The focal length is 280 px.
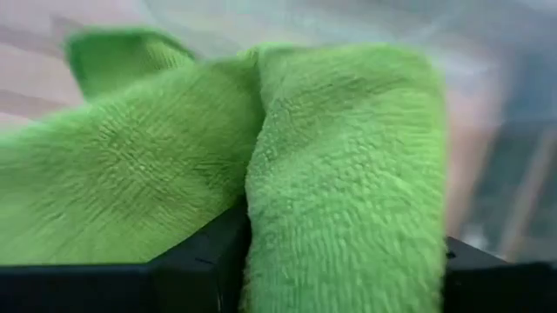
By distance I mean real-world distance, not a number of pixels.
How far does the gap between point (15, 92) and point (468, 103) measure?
32.2cm

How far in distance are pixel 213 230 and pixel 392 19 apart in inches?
7.85

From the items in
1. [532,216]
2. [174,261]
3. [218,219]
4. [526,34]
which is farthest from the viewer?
[532,216]

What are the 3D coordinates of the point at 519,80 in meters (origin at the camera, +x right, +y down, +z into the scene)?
(0.182, -0.060, 0.217)

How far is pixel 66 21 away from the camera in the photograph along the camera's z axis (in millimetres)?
183

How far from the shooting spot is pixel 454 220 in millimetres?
229

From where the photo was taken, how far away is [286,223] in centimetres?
7.0

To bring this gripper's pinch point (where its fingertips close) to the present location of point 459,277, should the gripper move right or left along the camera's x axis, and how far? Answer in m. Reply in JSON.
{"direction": "right", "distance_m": 0.023}

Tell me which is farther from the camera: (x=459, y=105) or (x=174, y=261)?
(x=459, y=105)

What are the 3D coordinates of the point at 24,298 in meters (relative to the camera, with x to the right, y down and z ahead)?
(-0.033, 0.018, 0.036)

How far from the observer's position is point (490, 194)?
22.9 centimetres

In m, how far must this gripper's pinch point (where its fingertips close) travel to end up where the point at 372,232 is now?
0.05

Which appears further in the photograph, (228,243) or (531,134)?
(531,134)

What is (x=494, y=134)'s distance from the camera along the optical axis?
8.73 inches

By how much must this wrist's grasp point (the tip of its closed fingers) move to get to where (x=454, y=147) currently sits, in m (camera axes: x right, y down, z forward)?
(0.124, -0.026, 0.111)

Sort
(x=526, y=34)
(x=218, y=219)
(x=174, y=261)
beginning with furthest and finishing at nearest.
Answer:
(x=526, y=34) > (x=218, y=219) > (x=174, y=261)

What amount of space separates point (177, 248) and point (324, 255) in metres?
0.03

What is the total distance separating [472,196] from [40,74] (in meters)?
0.33

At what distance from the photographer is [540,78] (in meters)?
0.22

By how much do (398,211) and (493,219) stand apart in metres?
0.23

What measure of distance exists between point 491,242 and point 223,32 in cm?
27.0

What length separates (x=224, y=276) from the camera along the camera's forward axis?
63 millimetres

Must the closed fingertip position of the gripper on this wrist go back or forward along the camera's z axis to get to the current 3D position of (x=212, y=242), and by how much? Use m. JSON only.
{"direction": "back", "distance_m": 0.042}

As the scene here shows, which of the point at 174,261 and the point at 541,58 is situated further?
the point at 541,58

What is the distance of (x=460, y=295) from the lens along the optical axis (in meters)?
0.05

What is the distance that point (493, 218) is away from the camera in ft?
0.76

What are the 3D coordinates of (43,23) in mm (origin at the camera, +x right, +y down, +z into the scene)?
(-156, -87, 182)
